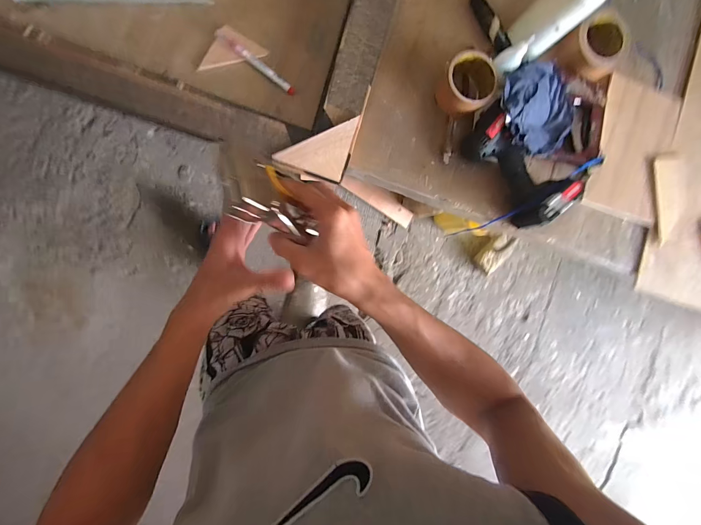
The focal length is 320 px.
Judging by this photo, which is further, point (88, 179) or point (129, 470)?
point (88, 179)

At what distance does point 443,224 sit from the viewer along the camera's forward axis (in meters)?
1.384

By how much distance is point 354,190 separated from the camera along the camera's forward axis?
1.372 metres

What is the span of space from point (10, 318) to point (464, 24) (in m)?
1.737

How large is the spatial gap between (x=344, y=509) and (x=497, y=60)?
2.113 feet

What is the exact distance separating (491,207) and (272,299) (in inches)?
38.46

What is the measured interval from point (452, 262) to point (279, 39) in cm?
116.7

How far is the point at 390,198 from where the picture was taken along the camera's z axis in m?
1.389

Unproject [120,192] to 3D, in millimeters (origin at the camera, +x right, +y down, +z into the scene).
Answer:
(-870, -265, 1229)

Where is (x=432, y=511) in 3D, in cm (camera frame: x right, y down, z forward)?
(4.6, 14.1, 18.3)

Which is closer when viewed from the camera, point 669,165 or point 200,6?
point 200,6

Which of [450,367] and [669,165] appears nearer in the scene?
[450,367]

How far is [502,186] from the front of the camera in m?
0.599

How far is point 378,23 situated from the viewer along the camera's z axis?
0.519 meters

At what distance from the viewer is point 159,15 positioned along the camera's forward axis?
19.76 inches

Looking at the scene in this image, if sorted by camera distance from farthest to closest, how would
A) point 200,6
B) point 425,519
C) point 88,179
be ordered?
point 88,179
point 200,6
point 425,519

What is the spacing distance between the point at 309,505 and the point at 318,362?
20.9 cm

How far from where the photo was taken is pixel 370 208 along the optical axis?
140.1 cm

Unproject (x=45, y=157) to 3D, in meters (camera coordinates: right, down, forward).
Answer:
(-1.127, -0.388, 1.198)

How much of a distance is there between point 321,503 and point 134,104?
0.554m

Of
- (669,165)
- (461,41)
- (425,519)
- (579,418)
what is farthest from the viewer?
(579,418)

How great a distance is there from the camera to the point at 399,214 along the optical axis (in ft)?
4.614

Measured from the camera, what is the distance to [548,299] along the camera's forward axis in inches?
61.01
